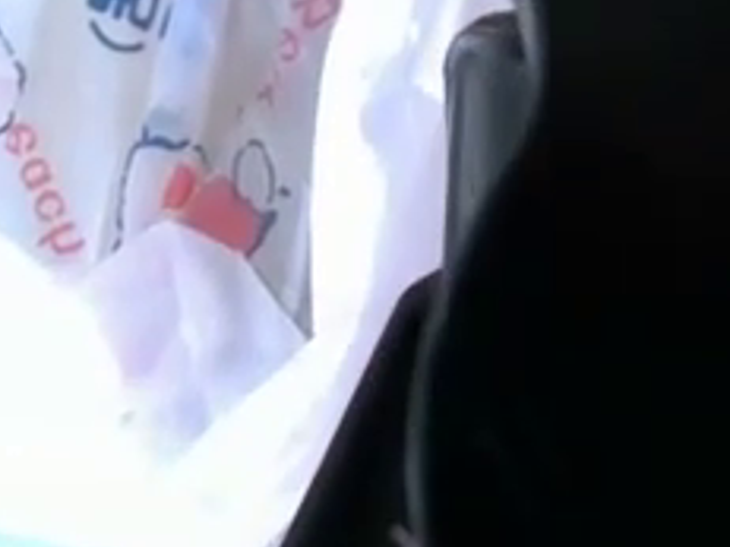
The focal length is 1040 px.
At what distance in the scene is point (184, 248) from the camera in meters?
0.358

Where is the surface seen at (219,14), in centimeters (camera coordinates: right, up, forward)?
(-4.7, 8.8, 37.5)

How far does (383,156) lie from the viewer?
0.674 ft

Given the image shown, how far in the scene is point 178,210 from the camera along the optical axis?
14.94 inches

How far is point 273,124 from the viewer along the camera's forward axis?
1.189 feet

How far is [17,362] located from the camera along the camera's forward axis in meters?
0.344

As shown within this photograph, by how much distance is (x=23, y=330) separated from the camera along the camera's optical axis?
351 millimetres

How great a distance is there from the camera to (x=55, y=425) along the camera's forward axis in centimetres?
33.3

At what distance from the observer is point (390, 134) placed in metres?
0.205

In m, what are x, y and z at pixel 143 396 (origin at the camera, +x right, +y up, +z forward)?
(-0.068, -0.040, 0.346)

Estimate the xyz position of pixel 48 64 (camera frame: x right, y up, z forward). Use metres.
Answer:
(-0.106, 0.072, 0.390)

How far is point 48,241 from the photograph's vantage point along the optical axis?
37.5 cm

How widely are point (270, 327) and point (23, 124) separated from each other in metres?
0.120
